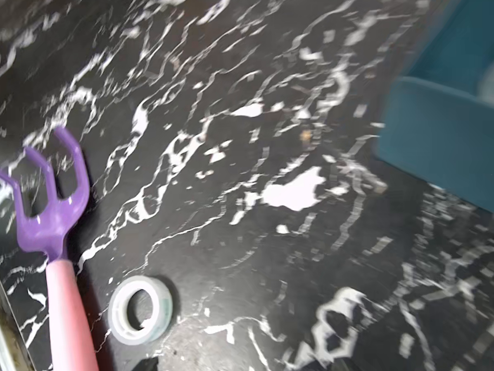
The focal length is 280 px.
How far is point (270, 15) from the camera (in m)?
0.241
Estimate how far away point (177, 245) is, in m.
0.201
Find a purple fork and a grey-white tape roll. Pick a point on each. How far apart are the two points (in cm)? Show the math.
Purple fork: pixel (41, 231), depth ~ 22.2 cm
Grey-white tape roll: pixel (129, 335), depth ~ 18.0 cm
Offset across the image ~ 10.7 cm
Depth offset = 22.2 - 18.0 = 4.2 cm
Total distance = sqrt(offset across the image**2 + depth offset**2) = sqrt(10.7**2 + 4.2**2) = 11.5 cm
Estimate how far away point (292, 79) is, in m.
0.216
